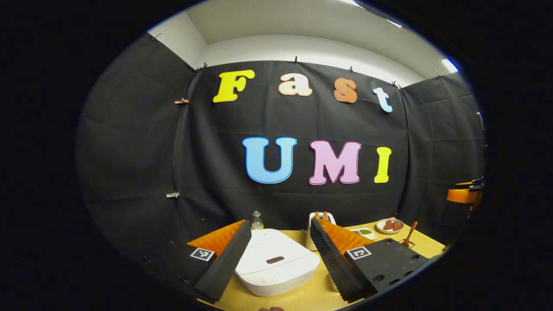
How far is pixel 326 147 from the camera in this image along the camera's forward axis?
804 mm

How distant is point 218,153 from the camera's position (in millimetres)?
810

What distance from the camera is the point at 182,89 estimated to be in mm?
750

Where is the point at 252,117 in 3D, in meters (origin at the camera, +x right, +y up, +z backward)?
(-0.152, 0.291, -0.823)

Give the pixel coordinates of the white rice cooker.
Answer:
[276,267]

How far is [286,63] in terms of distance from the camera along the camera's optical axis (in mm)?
837

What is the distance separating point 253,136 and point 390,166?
1.020m

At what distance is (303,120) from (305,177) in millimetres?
402

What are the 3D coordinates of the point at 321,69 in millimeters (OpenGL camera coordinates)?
(342, 782, -822)

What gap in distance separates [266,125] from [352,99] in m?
0.662

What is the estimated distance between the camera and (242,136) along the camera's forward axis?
81.6cm

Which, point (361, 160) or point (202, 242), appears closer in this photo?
point (202, 242)

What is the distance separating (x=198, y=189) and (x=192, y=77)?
105.8 cm

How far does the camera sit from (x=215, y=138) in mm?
813

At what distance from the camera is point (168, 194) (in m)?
0.660

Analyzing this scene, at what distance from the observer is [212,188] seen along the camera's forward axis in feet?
2.626

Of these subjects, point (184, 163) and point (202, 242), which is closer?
point (202, 242)
